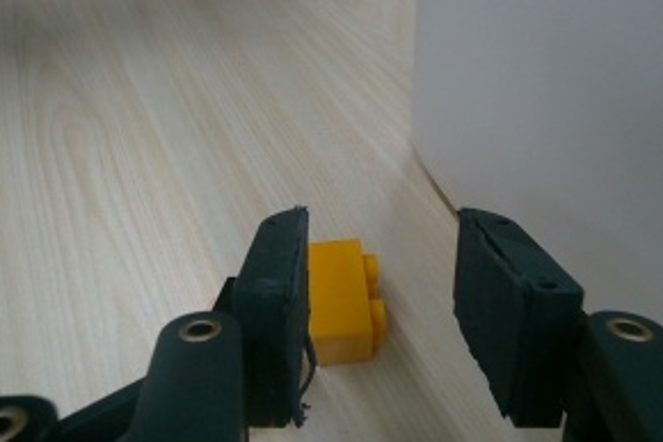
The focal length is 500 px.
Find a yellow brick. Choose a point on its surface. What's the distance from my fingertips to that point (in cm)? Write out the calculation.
Where the fingertips would meet: pixel (379, 243), depth: about 11.2 cm
Yellow brick: pixel (346, 303), depth: about 14.9 cm
Forward = object depth - fingertip depth = 14.9 - 11.2 = 3.7 cm
Right of the fingertips: about -0.7 cm
Down from the fingertips: about 2.0 cm
Straight-line distance = sqrt(forward^2 + right^2 + down^2) = sqrt(3.7^2 + (-0.7)^2 + 2.0^2) = 4.3 cm
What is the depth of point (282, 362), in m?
0.075
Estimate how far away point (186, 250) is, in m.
0.198
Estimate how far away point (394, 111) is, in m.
0.230
